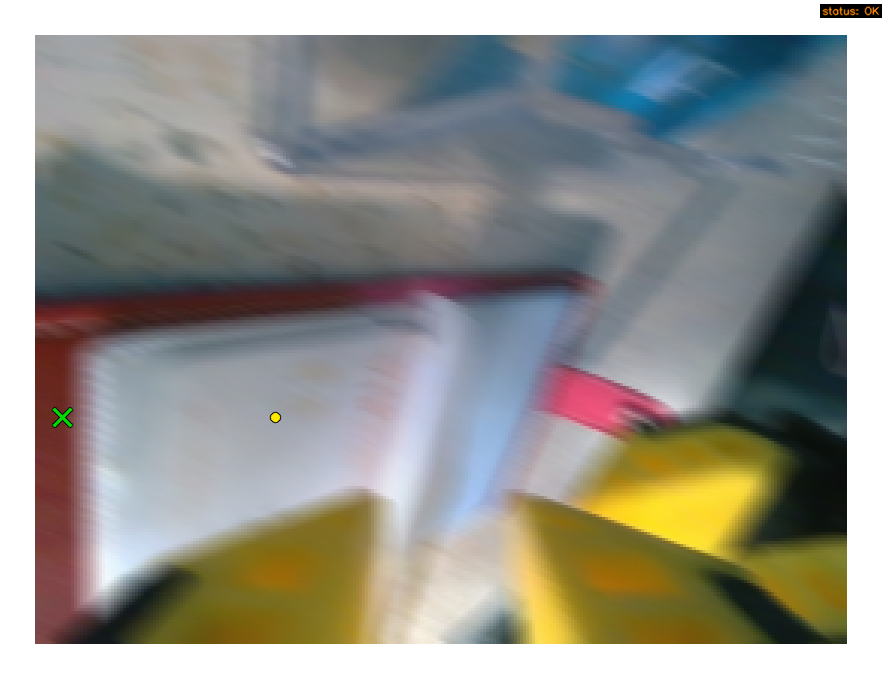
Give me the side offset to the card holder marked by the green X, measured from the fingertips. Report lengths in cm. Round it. 5 centimeters to the left.
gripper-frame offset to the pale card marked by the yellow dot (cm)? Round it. 3 centimeters to the left, 2 centimeters up and 1 centimeter forward.
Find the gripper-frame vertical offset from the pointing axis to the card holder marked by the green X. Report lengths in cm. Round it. 3 centimeters up.
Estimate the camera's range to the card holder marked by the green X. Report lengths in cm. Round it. 7 centimeters.
